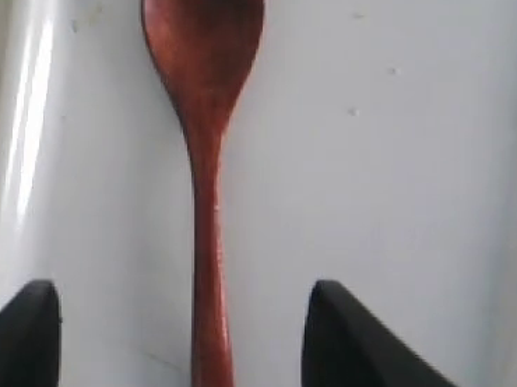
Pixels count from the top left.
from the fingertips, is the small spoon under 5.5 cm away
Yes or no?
no
